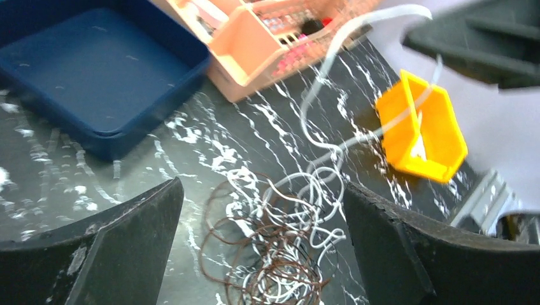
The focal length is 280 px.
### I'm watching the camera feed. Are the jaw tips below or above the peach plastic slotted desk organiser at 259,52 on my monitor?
below

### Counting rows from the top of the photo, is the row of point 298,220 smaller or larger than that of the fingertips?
larger

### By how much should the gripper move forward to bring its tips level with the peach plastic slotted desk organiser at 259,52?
11.4 inches

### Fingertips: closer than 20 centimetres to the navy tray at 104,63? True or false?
false

